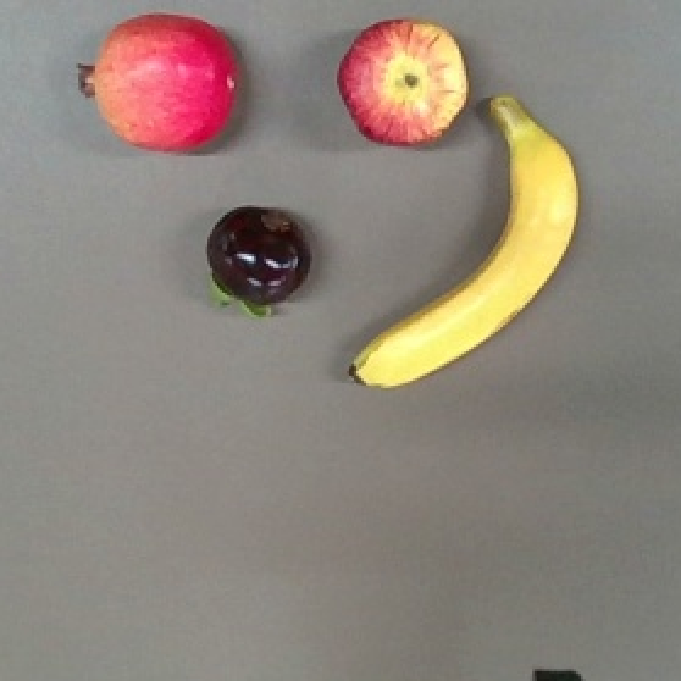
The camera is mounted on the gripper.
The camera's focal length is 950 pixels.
Suppose you stand behind the camera facing the same way. Which shoulder, left or right, is the banana closer to?
A) right B) left
-> A) right
Scanning this photo from bottom to top, which do you reach first, the red-and-yellow apple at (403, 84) or the banana?
A) the banana B) the red-and-yellow apple
-> A) the banana
Using only one horizontal arrow key, which one, left or right, walks a crosshair from the uniformly red round fruit at (159, 81) onto the banana?
A) left B) right
-> B) right
Suppose something hits the uniformly red round fruit at (159, 81) on the side next to the red-and-yellow apple. Does the uniformly red round fruit at (159, 81) move right or left in the image?
A) right B) left
-> B) left
